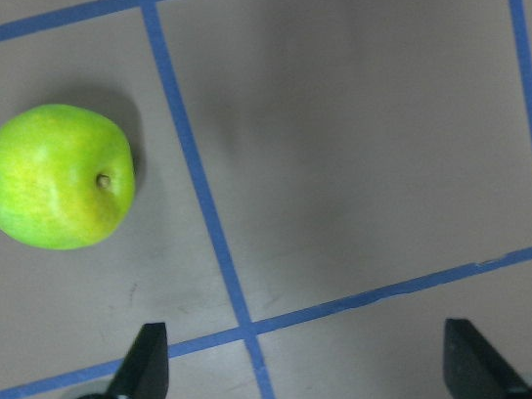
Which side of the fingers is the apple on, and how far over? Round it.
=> left: 0.12 m
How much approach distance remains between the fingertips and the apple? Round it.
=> 0.08 m
